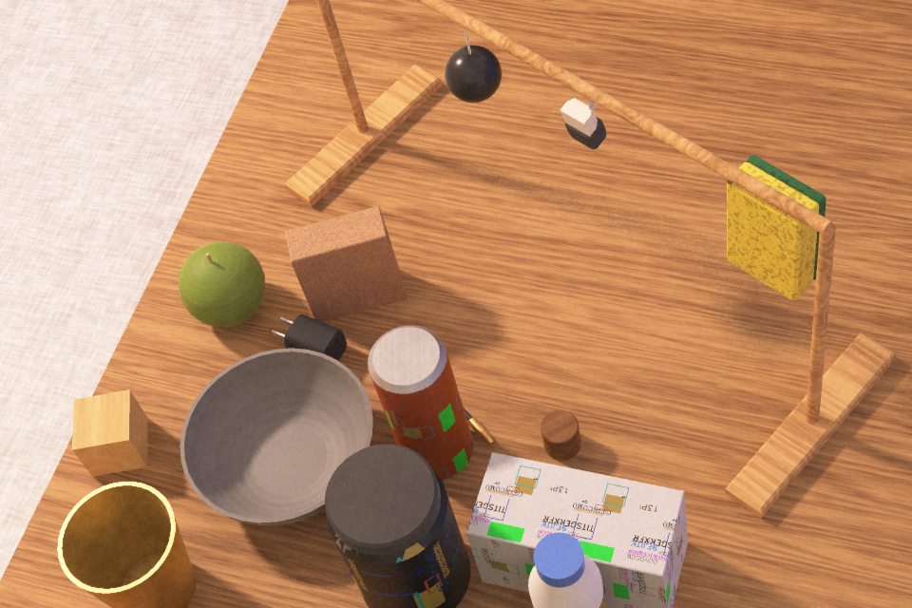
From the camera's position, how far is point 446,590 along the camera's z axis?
1032 millimetres

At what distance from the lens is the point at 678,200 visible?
1.225 m

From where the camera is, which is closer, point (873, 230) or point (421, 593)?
point (421, 593)

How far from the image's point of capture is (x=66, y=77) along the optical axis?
241.0 cm

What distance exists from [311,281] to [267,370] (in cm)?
7.4

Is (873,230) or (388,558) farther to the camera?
(873,230)

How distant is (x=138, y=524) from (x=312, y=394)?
0.527 ft

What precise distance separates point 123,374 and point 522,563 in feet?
1.235

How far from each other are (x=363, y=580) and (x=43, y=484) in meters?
1.113

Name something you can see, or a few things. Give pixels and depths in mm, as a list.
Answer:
- cylinder (560,435): 1095 mm
- cube (110,433): 1134 mm

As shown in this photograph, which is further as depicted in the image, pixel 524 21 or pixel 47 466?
pixel 47 466

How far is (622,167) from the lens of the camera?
49.25 inches

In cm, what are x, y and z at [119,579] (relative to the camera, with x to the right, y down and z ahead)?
(-24.0, 19.6, 110.6)

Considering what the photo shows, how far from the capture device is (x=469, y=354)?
117.6 centimetres

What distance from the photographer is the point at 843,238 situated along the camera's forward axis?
46.54 inches

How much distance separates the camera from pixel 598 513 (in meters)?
1.000

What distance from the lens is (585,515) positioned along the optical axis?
3.282ft

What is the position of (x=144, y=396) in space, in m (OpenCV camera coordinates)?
(-0.240, 0.072, 1.199)
